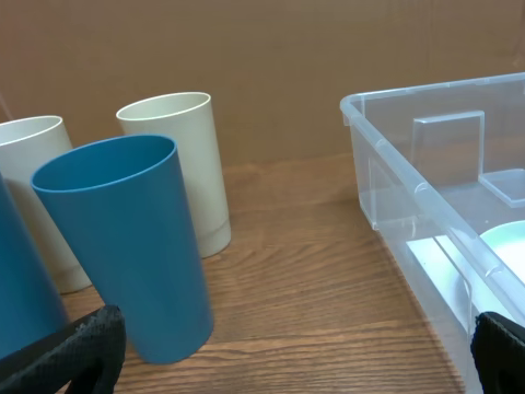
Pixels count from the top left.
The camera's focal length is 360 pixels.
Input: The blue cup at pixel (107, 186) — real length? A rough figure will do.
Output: 18 centimetres
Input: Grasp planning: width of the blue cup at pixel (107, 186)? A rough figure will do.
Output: 8 centimetres
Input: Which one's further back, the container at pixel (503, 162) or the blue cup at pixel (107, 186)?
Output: The container
